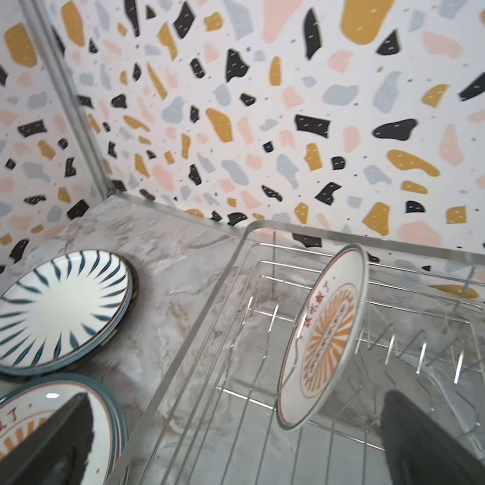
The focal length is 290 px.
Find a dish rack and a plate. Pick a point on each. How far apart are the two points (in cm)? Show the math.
Dish rack: at (450, 344), depth ≈ 37.5 cm
Plate: at (328, 324), depth ≈ 30.8 cm
Gap in the image plane ≈ 18.2 cm
Depth gap = 37.5 - 30.8 = 6.7 cm
Straight-line distance = √(gap in the image plane² + depth gap²) = √(18.2² + 6.7²) = 19.4 cm
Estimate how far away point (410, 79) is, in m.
0.343
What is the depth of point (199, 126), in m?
0.530
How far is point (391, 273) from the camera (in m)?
0.484
